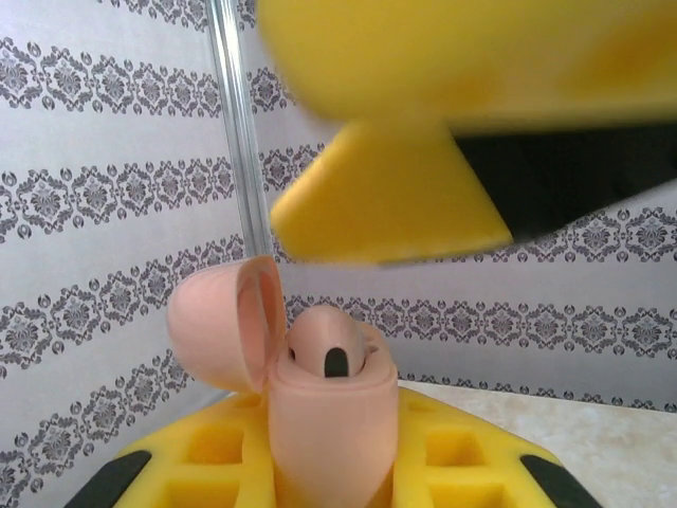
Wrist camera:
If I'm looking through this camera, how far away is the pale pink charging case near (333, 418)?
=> 5.6 centimetres
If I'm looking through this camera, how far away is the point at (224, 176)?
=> 71.6 centimetres
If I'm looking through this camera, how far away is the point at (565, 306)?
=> 58.0 centimetres
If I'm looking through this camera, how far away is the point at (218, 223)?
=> 70.2 centimetres
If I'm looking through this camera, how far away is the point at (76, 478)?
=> 48.3 centimetres
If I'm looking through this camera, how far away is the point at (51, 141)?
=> 46.3 centimetres
